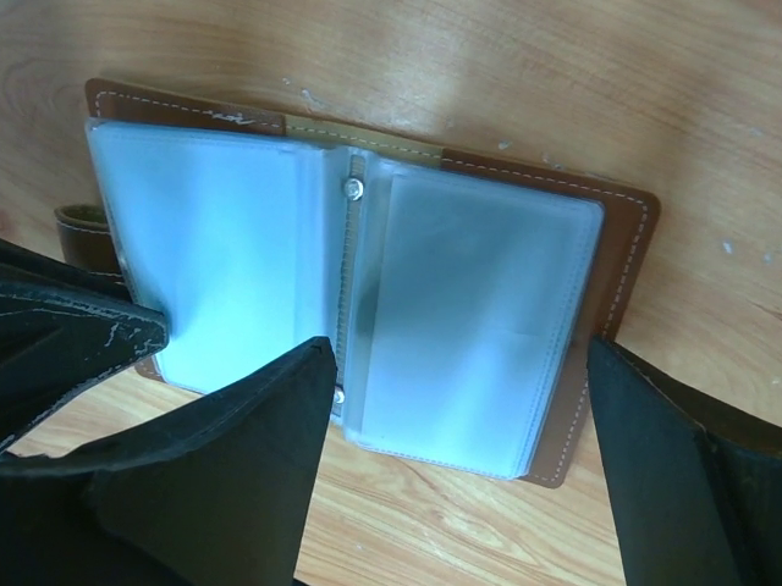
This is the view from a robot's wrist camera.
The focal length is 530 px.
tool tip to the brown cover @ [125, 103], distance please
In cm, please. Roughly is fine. It measures 12 cm.
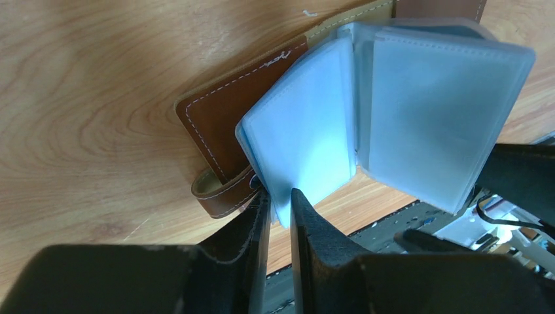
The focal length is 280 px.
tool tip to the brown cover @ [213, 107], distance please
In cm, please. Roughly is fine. It measures 6 cm.
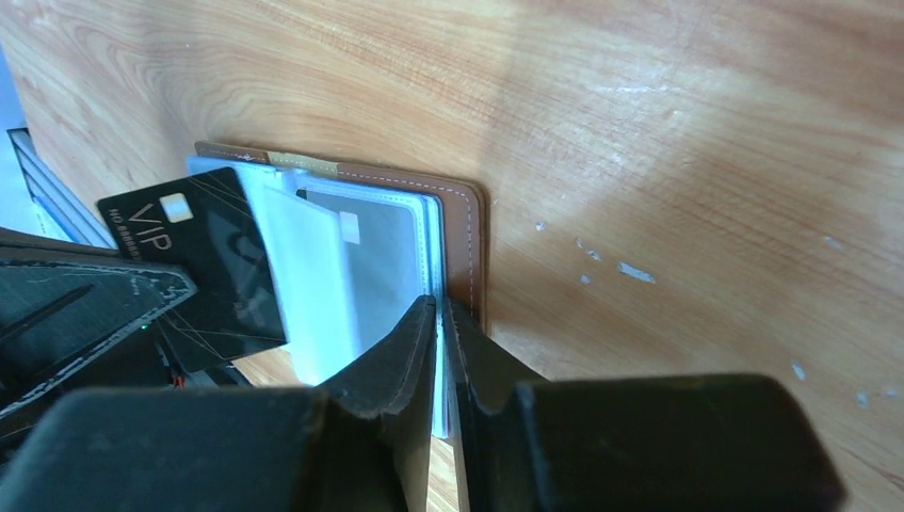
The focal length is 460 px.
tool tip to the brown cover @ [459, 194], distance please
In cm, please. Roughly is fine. It measures 4 cm.
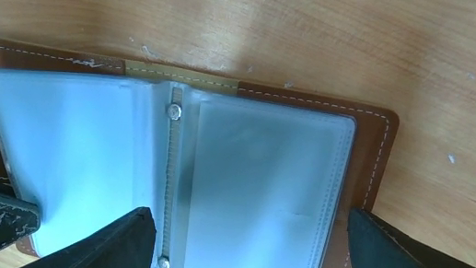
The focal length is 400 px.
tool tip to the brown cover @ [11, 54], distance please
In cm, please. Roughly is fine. It measures 11 cm.
